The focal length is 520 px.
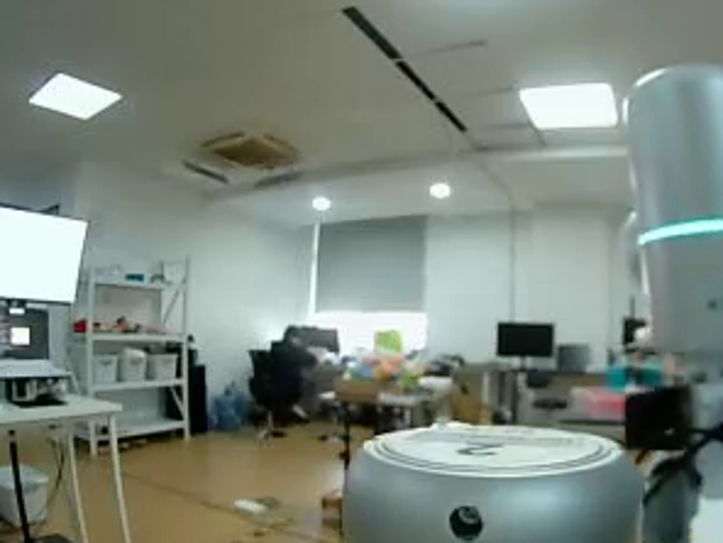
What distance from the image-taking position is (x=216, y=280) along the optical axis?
5435 millimetres

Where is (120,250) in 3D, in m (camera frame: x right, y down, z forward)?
(-2.375, -0.254, 4.681)

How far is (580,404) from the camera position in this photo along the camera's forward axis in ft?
5.637

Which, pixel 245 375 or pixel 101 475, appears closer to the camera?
pixel 101 475

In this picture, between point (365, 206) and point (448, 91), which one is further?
point (365, 206)

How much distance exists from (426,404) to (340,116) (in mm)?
2351

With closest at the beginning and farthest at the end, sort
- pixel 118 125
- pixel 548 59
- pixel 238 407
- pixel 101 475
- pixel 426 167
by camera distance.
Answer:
1. pixel 548 59
2. pixel 101 475
3. pixel 118 125
4. pixel 426 167
5. pixel 238 407

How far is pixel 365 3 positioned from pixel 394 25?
0.253 meters

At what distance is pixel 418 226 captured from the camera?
216.58 inches

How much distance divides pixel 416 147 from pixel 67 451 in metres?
3.470

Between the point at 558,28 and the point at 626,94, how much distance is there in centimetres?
90.4

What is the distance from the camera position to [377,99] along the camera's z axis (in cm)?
347.4

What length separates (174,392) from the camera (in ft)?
15.872

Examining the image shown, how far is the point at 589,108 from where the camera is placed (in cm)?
320.9

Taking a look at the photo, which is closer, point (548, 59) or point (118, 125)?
point (548, 59)

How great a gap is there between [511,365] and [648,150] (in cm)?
454.6

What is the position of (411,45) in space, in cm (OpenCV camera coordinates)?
(22.1, -129.7, 277.5)

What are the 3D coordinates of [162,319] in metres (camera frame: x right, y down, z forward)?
(-2.070, 0.425, 5.043)

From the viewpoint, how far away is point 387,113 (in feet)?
12.175

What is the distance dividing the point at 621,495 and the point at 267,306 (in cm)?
585.8

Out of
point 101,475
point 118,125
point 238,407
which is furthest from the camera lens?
point 238,407

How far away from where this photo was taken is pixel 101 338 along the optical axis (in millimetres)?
4112

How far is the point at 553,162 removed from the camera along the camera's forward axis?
4.112 m
